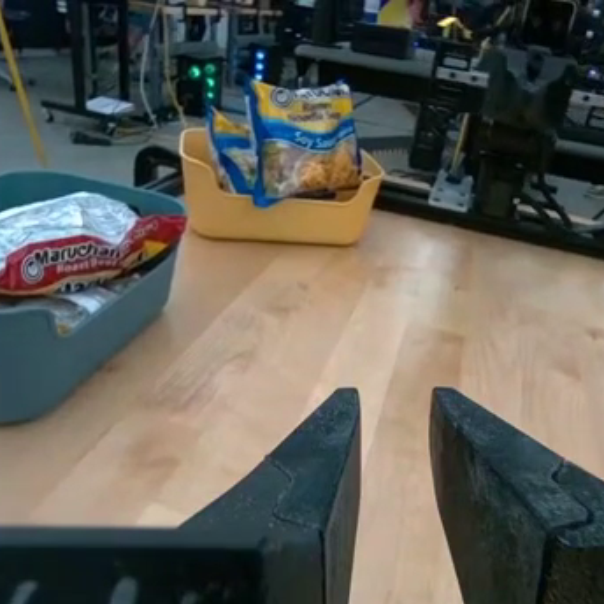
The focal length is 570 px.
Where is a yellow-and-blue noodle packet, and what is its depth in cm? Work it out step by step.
Position in the image: (301, 120)
Edges: (300, 88), (307, 192)
Size in the image = √((307 − 300)² + (192 − 88)²) = 104 px
True size ≈ 9.4 cm
Depth = focal length × true size ÷ size in the image = 570 × 9.4 ÷ 104 = 51.5 cm
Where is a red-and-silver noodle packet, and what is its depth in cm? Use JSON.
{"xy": [51, 246], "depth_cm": 31.8}
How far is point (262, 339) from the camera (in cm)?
42.2
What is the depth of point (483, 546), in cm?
7.6
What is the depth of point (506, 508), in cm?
6.7
